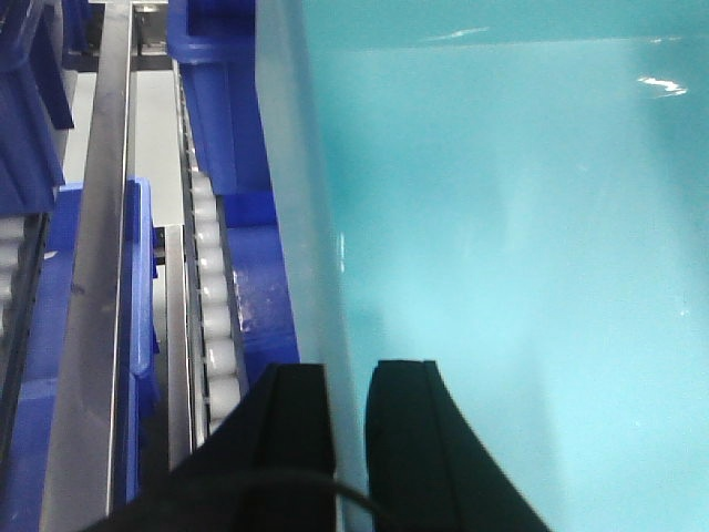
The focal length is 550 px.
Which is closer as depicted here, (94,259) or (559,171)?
(559,171)

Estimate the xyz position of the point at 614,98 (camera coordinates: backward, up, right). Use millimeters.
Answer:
(-230, 60, 114)

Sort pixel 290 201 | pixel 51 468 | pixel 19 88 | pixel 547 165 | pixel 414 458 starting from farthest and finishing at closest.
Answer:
pixel 19 88
pixel 51 468
pixel 547 165
pixel 290 201
pixel 414 458

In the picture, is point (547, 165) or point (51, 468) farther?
point (51, 468)

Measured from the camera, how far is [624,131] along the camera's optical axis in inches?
8.96

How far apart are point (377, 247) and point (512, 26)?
0.368ft

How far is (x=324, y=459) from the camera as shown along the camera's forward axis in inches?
3.40

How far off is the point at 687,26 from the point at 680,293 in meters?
0.125

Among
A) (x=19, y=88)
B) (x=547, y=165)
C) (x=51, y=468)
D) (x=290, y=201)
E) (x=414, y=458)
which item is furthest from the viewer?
(x=19, y=88)

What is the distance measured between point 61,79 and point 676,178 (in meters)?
0.584

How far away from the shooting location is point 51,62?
0.542 meters

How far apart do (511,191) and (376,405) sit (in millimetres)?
139

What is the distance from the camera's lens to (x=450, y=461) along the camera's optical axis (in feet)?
0.266

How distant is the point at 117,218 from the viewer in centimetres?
47.5

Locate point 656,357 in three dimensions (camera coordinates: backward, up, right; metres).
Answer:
(-0.210, -0.044, 0.120)

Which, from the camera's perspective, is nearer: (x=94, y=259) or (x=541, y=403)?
(x=541, y=403)

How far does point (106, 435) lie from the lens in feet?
1.141

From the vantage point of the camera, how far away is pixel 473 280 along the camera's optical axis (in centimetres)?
20.0

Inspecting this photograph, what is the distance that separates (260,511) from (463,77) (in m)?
0.190

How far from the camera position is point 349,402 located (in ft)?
0.345

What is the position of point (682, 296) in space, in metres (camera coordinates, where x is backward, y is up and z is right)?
(-0.219, -0.022, 0.136)

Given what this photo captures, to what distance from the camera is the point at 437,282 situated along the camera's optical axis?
0.661 ft

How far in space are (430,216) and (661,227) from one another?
10.0cm
